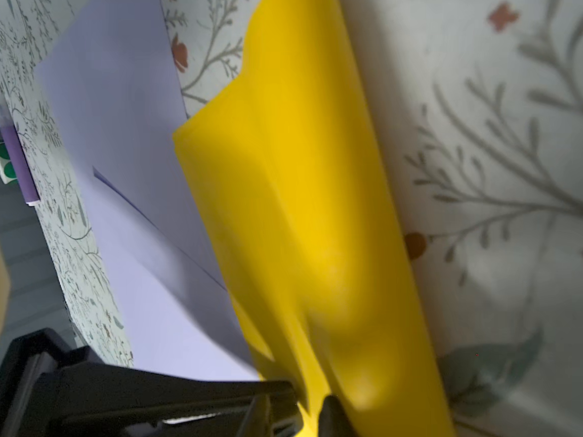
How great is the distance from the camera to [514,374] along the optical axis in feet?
0.23

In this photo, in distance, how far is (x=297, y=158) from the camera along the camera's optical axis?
0.229 ft

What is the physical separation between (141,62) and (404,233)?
132 millimetres

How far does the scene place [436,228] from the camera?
0.243ft

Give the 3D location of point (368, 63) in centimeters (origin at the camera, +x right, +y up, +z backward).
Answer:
(1.7, 3.2, -7.4)

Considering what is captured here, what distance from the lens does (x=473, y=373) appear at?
7.8cm

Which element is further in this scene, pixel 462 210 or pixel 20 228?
pixel 20 228

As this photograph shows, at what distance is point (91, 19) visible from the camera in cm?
17.2

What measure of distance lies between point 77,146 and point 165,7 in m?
0.18

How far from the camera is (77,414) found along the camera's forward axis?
10.7 centimetres

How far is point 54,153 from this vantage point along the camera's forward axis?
12.58 inches

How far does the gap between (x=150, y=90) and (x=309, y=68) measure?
108 millimetres

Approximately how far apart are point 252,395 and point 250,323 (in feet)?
0.08

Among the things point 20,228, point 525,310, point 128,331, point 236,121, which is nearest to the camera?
point 525,310

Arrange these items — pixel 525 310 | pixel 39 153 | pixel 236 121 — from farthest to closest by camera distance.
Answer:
1. pixel 39 153
2. pixel 236 121
3. pixel 525 310

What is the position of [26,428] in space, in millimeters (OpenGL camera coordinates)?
(-81, -60, -106)

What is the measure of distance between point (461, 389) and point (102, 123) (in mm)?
216

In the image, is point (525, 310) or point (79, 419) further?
point (79, 419)

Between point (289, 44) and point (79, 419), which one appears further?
point (79, 419)

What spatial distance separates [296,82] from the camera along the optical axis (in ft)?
0.22

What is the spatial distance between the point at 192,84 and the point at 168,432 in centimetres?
10.9

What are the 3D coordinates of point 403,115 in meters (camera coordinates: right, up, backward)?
(0.024, 0.020, -0.072)

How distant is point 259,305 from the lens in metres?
0.12
